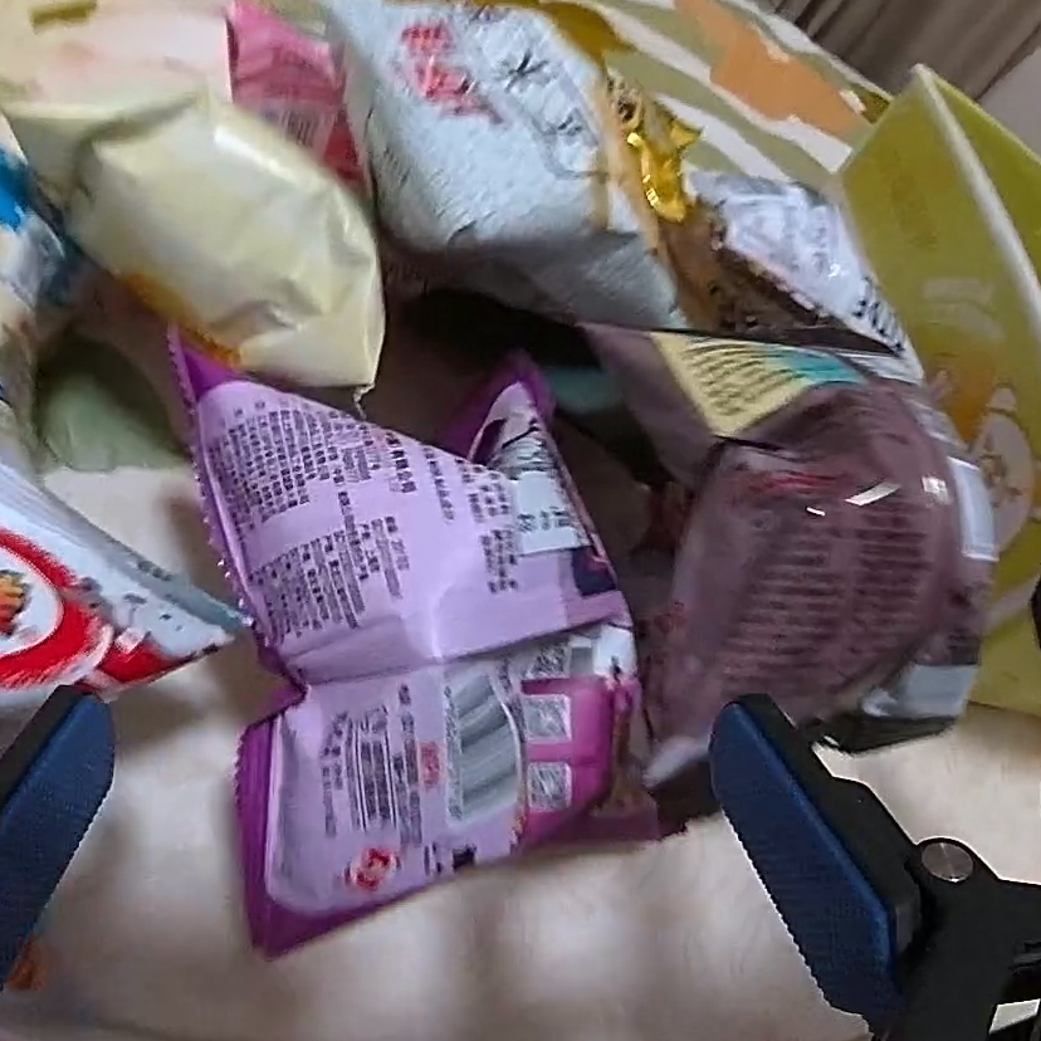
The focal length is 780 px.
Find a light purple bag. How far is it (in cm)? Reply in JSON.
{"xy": [433, 604], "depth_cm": 13.5}
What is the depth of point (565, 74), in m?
0.172
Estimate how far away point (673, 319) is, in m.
0.205
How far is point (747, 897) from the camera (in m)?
0.205
